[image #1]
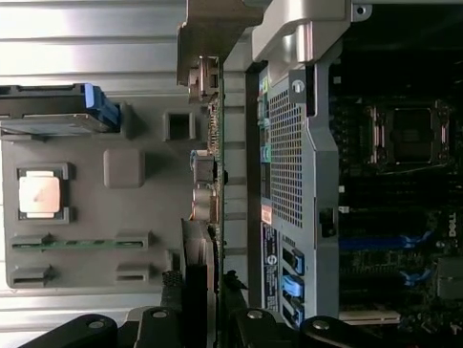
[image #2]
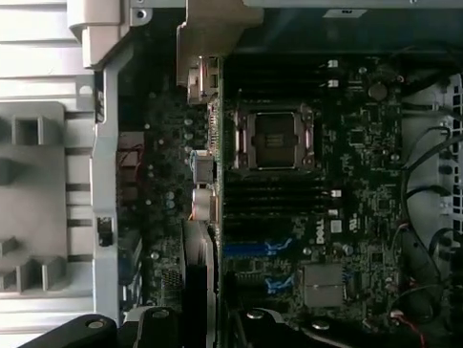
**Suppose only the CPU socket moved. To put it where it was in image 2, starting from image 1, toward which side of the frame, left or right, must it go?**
left

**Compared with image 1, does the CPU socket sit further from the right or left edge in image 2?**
right

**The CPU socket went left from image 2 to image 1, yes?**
no

